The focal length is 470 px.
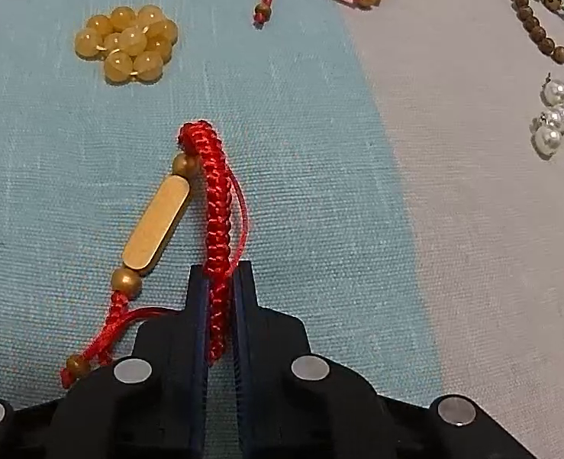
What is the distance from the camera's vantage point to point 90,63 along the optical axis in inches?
5.62

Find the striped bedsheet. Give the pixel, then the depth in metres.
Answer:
(375, 241), 0.134 metres

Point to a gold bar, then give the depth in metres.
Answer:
(156, 225), 0.119 metres

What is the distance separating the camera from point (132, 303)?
4.44 inches

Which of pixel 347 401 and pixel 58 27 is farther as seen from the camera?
pixel 58 27

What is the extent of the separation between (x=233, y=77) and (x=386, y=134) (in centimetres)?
5.4

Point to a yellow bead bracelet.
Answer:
[129, 43]

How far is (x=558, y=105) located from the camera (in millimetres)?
174

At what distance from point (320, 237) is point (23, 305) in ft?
0.27

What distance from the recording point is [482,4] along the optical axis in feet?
0.66

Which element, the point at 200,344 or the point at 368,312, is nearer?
the point at 200,344

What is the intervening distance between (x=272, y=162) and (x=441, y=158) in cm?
5.9

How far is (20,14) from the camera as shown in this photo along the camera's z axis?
0.486 ft

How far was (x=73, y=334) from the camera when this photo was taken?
10.7 cm

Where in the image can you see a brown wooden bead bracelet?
(555, 25)

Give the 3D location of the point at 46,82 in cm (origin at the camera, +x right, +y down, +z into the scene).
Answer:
(-7.8, -4.8, 13.6)

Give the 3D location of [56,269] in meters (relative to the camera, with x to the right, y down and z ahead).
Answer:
(-0.058, 0.012, 0.112)

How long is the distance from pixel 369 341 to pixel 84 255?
0.257 feet

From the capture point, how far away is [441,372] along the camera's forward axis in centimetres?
12.2

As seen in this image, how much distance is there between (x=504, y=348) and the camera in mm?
128
